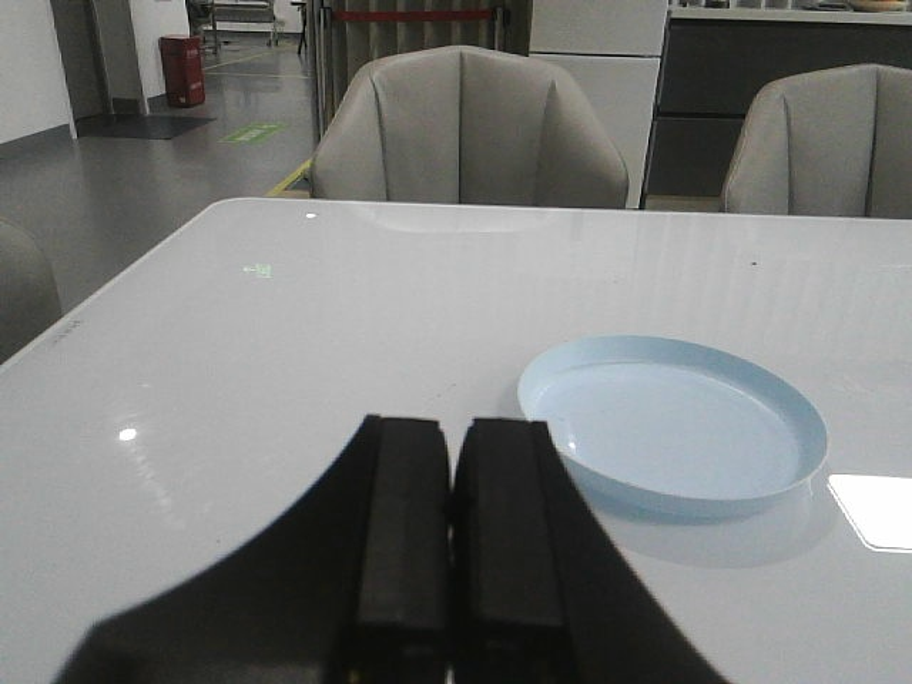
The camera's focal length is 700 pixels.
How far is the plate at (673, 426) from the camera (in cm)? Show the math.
Real size ≈ 18.4 cm
Opposite edges: (519, 388), (821, 463)
Size in the image = √((821 - 519)² + (463 - 388)²) = 311 px
Depth = focal length × real size / size in the image = 700 × 18.4 / 311 = 41.4 cm
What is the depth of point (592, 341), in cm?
52.9
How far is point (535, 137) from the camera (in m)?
1.10
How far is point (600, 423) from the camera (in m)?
0.45
